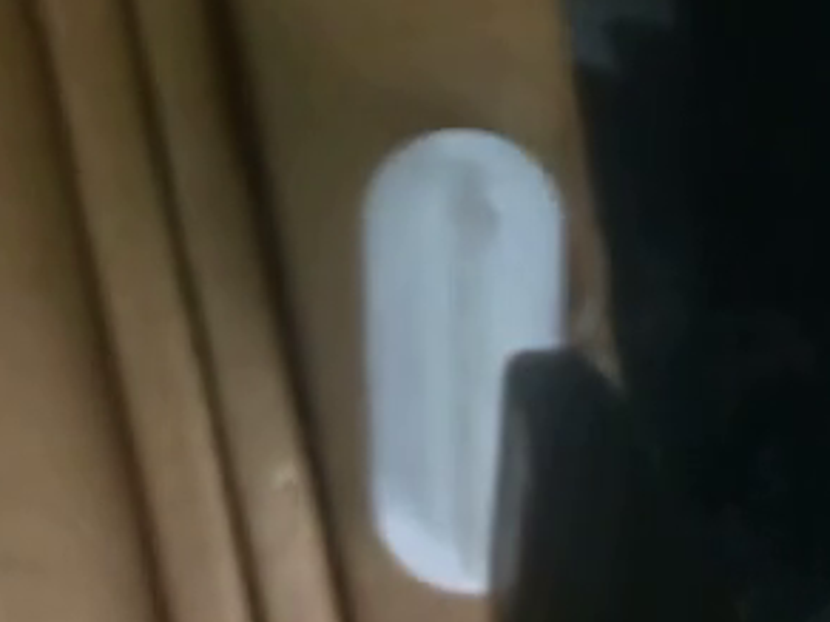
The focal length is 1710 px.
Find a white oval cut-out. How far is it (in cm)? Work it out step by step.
Pixel: (456, 356)
Edge pixels: (463, 129), (463, 595)
Size in the image = 595 - 129 = 466 px
True size: about 4.1 cm
Depth = focal length * true size / size in the image = 1710 * 4.1 / 466 = 15.0 cm
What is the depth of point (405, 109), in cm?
14.6
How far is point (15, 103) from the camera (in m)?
0.14
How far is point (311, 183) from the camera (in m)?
0.15
